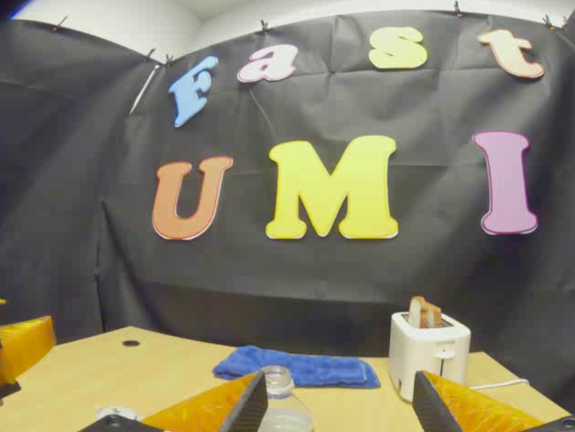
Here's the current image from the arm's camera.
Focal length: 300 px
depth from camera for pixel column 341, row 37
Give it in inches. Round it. Approx. 37 in.
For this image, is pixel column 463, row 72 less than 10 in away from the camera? No.
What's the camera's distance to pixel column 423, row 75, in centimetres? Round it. Approx. 77 cm.
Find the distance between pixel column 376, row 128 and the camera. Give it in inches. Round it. Approx. 31 in.
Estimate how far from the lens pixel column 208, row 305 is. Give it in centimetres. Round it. Approx. 86 cm.
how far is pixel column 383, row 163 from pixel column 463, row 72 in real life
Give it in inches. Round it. Approx. 19 in.
